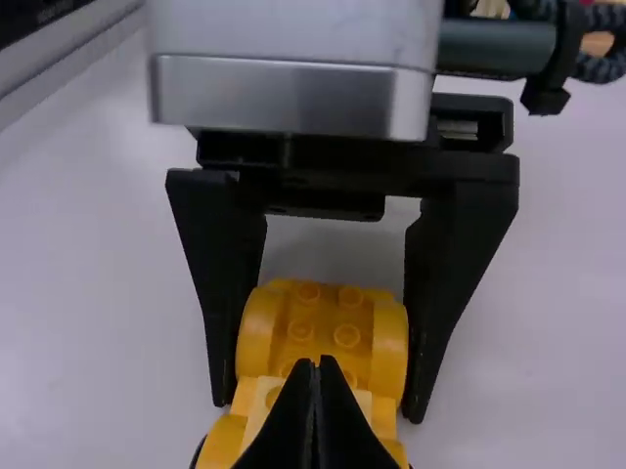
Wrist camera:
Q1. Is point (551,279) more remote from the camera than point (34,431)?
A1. yes

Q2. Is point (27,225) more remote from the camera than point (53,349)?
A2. yes

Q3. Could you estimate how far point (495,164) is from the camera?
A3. 103 mm

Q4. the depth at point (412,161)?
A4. 106 mm

